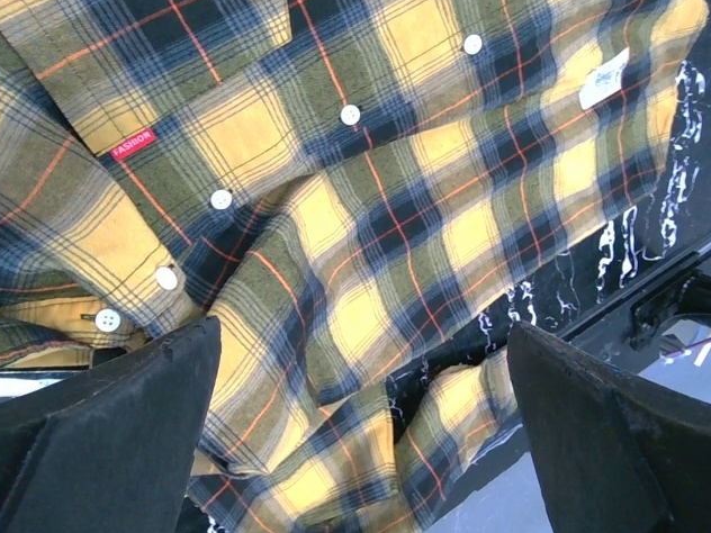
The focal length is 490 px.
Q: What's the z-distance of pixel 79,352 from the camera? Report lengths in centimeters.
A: About 29.0 cm.
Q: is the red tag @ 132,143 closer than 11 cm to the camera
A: No.
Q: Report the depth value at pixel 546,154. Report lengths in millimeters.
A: About 436 mm.
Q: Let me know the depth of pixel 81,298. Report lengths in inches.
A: About 10.3 in.
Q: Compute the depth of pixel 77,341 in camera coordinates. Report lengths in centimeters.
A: About 25.5 cm.
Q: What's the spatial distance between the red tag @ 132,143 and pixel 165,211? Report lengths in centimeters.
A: About 4.2 cm.
